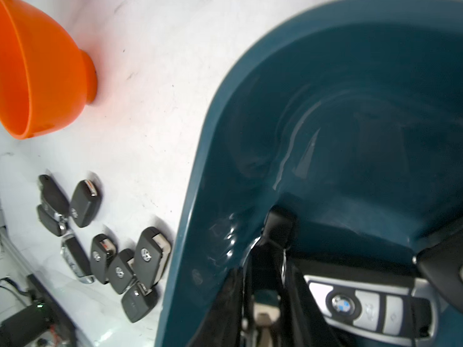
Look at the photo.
the orange bowl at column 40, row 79 left/right of gripper: left
the black flip car key at column 152, row 250 left/right of gripper: left
